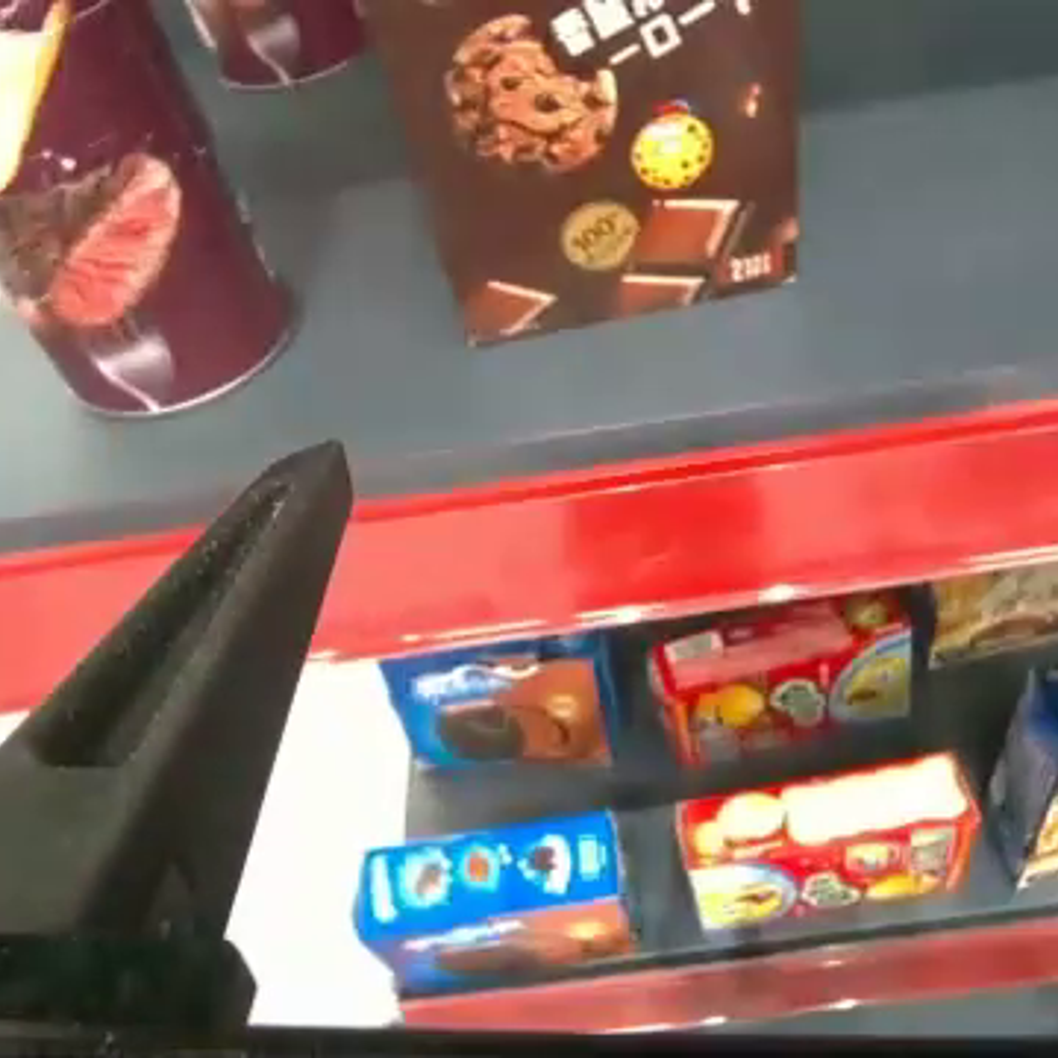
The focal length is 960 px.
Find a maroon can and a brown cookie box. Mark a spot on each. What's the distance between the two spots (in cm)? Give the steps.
Maroon can: pixel (30, 92), depth ≈ 18.8 cm
Brown cookie box: pixel (539, 83), depth ≈ 19.8 cm
Difference across the image ≈ 10.0 cm
Depth difference = 19.8 − 18.8 = 1.0 cm
Total distance = √(difference across the image² + depth difference²) = √(10.0² + 1.0²) = 10.0 cm
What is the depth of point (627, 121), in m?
0.207
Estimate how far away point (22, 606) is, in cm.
23.6
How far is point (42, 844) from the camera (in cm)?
7.0
